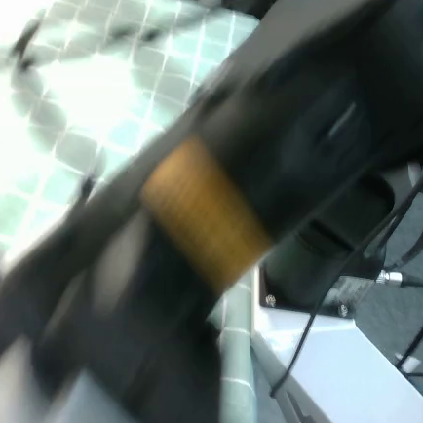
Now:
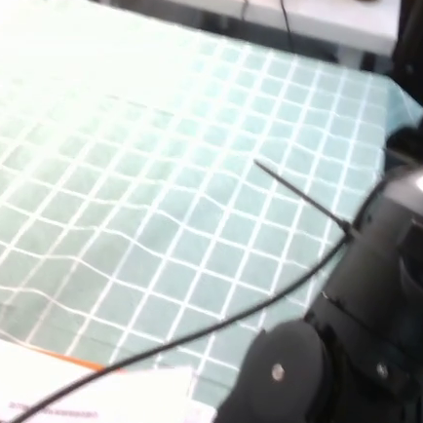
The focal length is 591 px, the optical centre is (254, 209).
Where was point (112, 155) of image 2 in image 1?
out of view
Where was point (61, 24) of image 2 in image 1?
out of view
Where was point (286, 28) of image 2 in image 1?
out of view
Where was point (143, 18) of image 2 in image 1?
out of view
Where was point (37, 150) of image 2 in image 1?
out of view
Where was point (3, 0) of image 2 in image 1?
out of view
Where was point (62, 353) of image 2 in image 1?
out of view
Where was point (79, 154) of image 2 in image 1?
out of view
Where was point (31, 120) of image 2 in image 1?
out of view
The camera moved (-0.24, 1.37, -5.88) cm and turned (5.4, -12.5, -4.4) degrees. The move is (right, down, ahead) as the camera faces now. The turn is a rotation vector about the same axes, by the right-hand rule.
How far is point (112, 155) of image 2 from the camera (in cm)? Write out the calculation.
In image 1: out of view, so can't triangulate
Depth ≈ 74.9 cm
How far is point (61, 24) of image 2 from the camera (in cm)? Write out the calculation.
In image 1: out of view, so can't triangulate
Depth ≈ 93.3 cm
